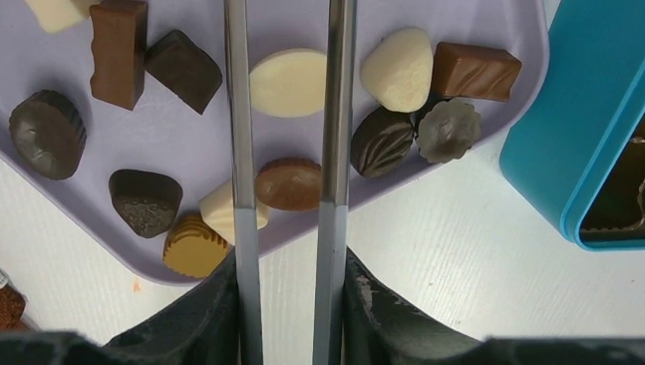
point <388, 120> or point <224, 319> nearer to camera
Point <224, 319>
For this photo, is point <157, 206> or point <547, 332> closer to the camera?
Point <157, 206>
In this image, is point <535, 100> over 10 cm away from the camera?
Yes
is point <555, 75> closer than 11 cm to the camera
No
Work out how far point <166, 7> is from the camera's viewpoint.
About 15.9 cm
